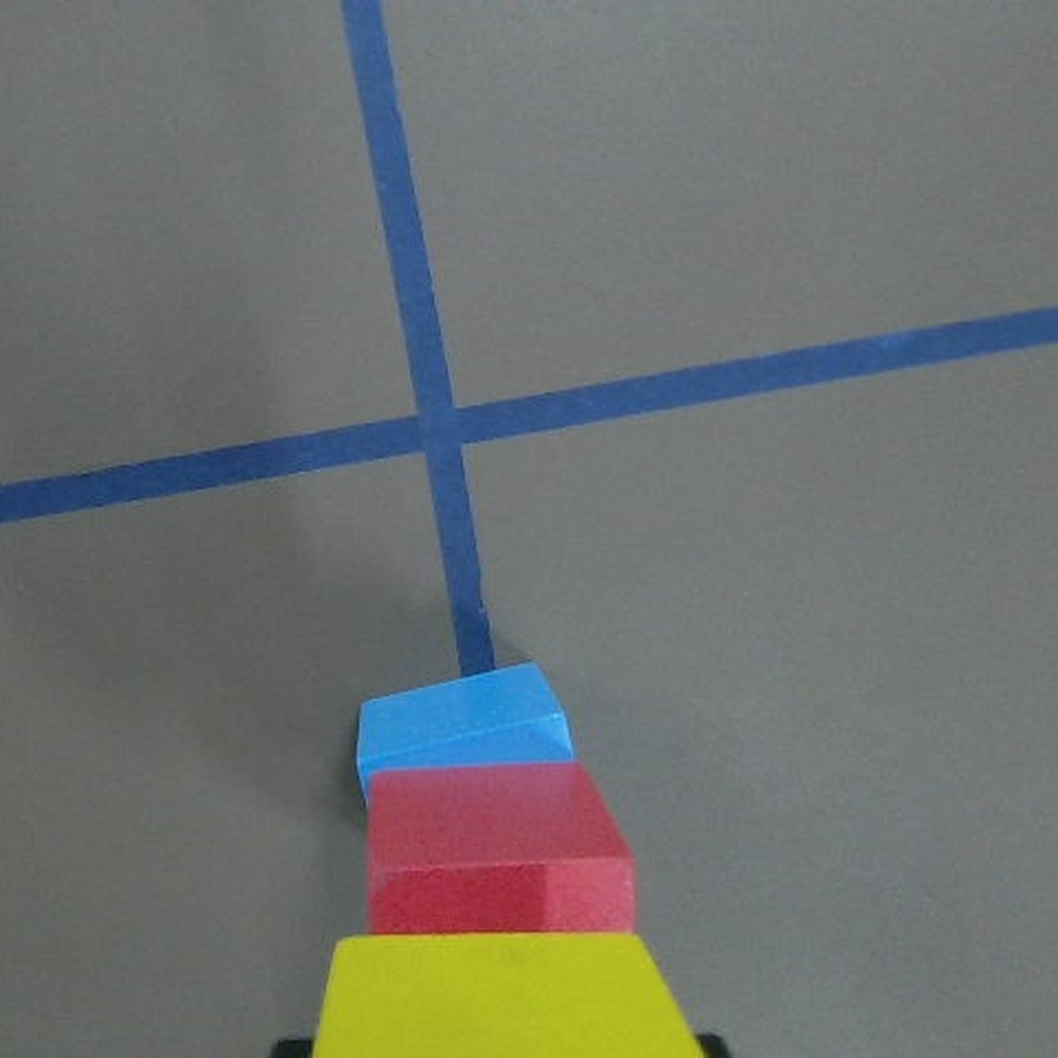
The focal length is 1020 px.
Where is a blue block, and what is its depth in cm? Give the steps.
Location: (461, 724)
Edges: (357, 756), (563, 708)
Apparent span = sqrt((563 - 357)^2 + (756 - 708)^2) = 212 px
Physical span ≈ 5.0 cm
Distance = focal length * physical span / apparent span = 1020 * 5.0 / 212 = 24.1 cm
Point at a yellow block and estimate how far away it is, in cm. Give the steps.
Location: (505, 997)
Edges: (327, 995), (671, 995)
Apparent span = 671 - 327 = 344 px
Physical span ≈ 4.8 cm
Distance = focal length * physical span / apparent span = 1020 * 4.8 / 344 = 14.2 cm
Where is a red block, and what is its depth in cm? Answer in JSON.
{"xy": [497, 847], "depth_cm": 19.8}
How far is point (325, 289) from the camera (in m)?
0.270
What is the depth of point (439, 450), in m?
0.277
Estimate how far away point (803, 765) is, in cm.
29.3
